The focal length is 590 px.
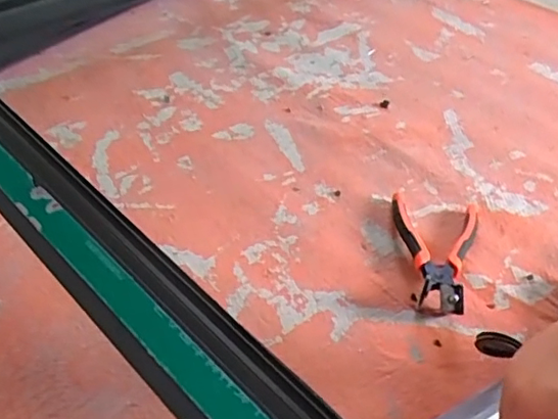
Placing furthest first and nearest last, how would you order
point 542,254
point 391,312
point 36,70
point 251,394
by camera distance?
point 36,70
point 542,254
point 391,312
point 251,394

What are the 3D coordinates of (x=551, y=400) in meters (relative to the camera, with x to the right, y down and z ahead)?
(0.124, 0.087, 0.271)

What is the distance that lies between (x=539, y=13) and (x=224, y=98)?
1.996 feet

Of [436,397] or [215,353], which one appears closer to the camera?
[215,353]

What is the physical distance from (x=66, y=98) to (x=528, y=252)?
0.623 m

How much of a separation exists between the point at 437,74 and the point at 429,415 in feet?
1.889

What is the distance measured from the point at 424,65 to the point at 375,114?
173mm

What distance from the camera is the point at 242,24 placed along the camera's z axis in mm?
1015

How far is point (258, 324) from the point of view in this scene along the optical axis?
0.552 meters

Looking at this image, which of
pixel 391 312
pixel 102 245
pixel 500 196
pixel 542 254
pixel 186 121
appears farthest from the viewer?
pixel 186 121

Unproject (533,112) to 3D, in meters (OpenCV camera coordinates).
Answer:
(0.363, -0.137, 0.846)

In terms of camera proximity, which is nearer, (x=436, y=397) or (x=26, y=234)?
(x=26, y=234)

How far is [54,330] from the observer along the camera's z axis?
533 millimetres

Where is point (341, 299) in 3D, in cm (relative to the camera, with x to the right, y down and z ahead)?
(6.1, 8.8, 58.1)

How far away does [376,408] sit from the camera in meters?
0.494

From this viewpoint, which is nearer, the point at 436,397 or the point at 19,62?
the point at 436,397

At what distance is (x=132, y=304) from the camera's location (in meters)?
0.338

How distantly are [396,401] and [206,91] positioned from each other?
0.523 metres

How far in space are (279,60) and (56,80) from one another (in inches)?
12.99

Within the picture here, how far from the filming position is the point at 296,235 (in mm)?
645

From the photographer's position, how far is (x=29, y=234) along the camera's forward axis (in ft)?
1.266

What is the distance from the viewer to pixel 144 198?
67.3cm

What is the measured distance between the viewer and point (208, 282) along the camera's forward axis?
1.921 feet
